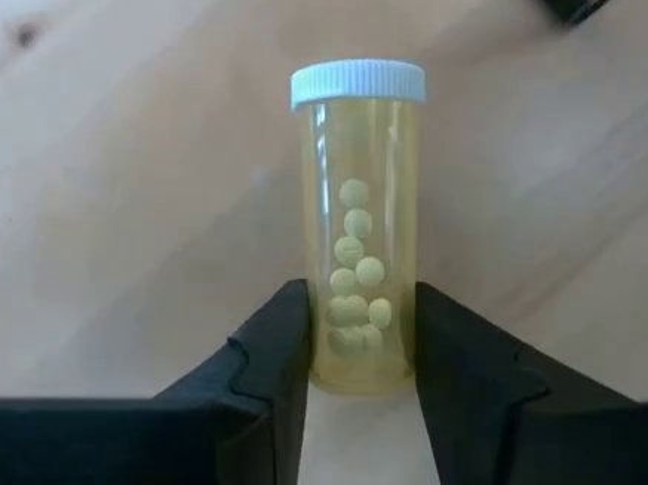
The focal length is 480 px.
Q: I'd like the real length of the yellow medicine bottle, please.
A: 2.6 inches
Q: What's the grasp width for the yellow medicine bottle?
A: 0.9 inches
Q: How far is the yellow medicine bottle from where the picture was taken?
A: 3.7 inches
